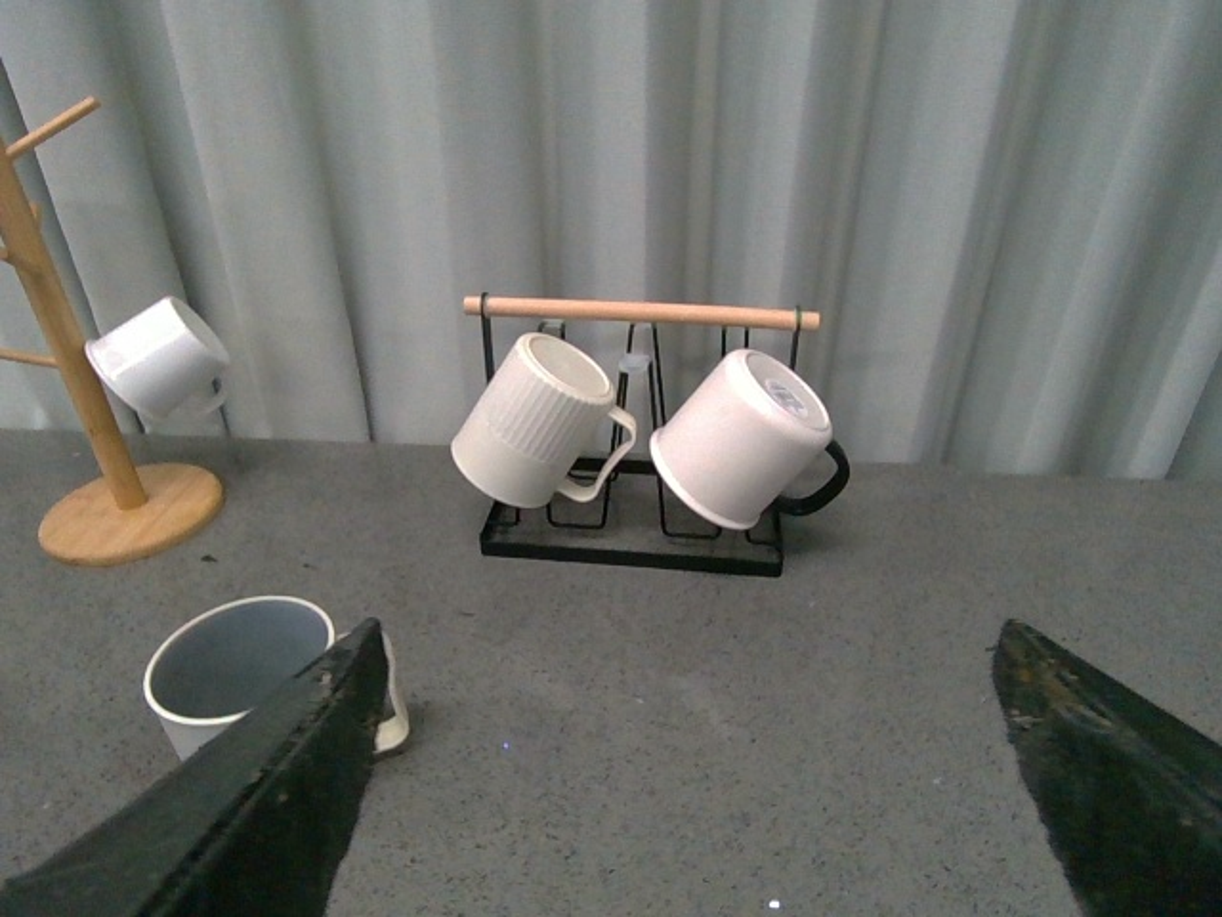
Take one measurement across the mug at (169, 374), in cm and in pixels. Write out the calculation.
Real size: about 7.8 cm
Edge pixels: (135, 316), (191, 412)
Apparent size = sqrt((191 - 135)^2 + (412 - 316)^2) = 111 px
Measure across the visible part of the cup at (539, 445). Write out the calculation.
Real size: about 11.5 cm
Edge pixels: (503, 500), (595, 362)
Apparent size = sqrt((595 - 503)^2 + (500 - 362)^2) = 166 px
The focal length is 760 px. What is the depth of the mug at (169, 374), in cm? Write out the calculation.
Depth = focal length * real size / apparent size = 760 * 7.8 / 111 = 53.4 cm
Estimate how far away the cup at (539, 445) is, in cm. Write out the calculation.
Depth = focal length * real size / apparent size = 760 * 11.5 / 166 = 52.7 cm
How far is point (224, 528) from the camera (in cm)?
60.4
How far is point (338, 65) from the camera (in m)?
0.57
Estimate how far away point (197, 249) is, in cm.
65.1
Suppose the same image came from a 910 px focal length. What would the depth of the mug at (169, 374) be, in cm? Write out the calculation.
Depth = focal length * real size / apparent size = 910 * 7.8 / 111 = 63.9 cm
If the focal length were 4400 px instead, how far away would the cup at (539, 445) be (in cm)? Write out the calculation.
Depth = focal length * real size / apparent size = 4400 * 11.5 / 166 = 304.8 cm
